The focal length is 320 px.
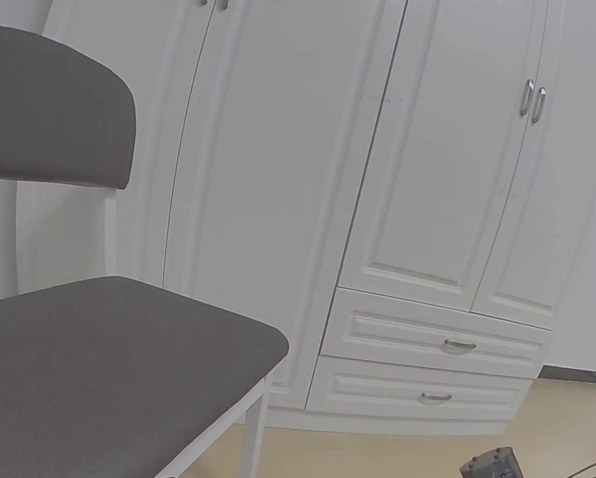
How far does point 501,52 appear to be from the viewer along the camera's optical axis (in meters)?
0.72

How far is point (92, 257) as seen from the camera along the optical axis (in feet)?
2.28

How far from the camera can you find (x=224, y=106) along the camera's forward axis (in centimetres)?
68.4

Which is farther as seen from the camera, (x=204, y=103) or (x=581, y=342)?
(x=581, y=342)

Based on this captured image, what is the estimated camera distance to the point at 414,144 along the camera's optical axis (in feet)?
2.41

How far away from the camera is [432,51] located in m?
0.71

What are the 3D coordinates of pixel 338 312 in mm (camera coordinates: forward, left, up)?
(774, -97, -175)

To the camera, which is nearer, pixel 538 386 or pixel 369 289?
pixel 369 289

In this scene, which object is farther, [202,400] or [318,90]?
[318,90]

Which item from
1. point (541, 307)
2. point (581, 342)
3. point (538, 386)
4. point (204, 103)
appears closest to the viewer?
point (204, 103)

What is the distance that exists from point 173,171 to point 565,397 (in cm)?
215.2

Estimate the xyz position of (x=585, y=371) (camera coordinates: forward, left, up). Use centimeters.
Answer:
(162.9, -202.7, -80.2)

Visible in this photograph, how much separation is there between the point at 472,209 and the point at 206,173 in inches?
25.12

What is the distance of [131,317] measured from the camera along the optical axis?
0.39 meters

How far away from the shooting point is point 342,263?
2.491ft

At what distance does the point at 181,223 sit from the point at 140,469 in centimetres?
58.7

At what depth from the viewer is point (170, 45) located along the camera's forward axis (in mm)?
653

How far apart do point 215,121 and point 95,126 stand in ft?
0.84

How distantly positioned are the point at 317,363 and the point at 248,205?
0.43 m

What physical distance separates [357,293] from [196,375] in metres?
0.54

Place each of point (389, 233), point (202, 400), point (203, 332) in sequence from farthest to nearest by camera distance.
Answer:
1. point (389, 233)
2. point (203, 332)
3. point (202, 400)

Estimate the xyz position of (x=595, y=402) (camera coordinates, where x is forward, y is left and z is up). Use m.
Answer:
(1.328, -1.838, -0.878)

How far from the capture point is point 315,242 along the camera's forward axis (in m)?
0.75
